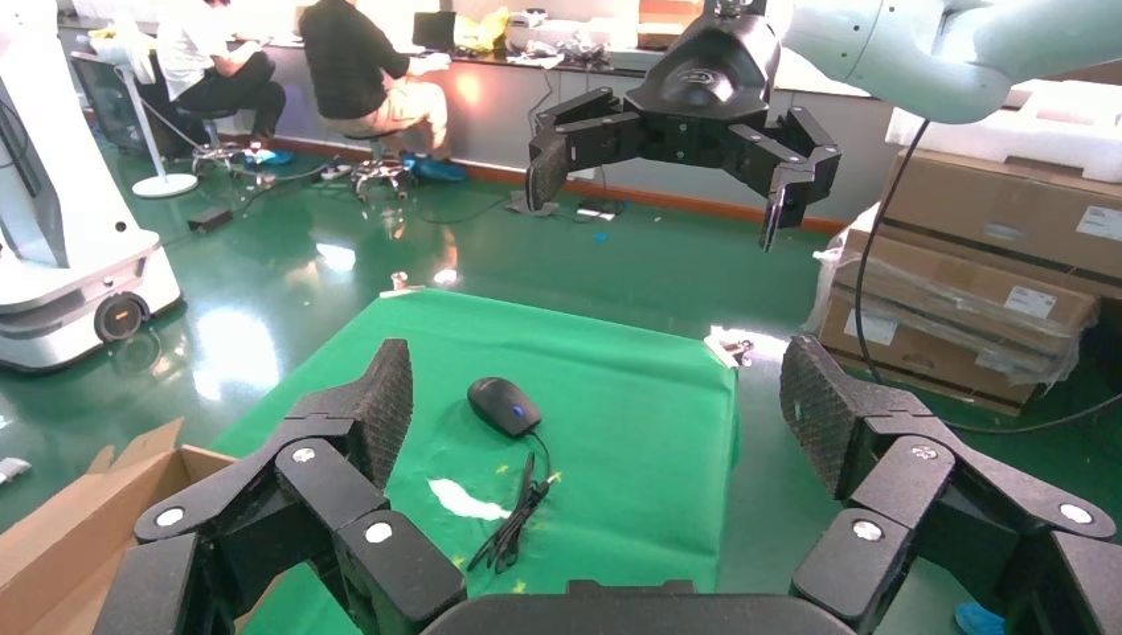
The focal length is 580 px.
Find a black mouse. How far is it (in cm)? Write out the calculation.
Pixel: (500, 402)
Opposite edges: (475, 382), (531, 429)
Size in pixels = √((531 - 475)² + (429 - 382)²) = 73 px
True size ≈ 9.5 cm
Depth = focal length × true size / size in pixels = 580 × 9.5 / 73 = 75.5 cm
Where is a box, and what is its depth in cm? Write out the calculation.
Pixel: (1018, 217)
Opposite edges: (1000, 267), (1029, 164)
Size in pixels = √((1029 - 1000)² + (267 - 164)²) = 107 px
True size ≈ 28.1 cm
Depth = focal length × true size / size in pixels = 580 × 28.1 / 107 = 152.3 cm
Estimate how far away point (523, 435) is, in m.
0.71
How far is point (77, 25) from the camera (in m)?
3.23
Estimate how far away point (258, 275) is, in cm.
248.0
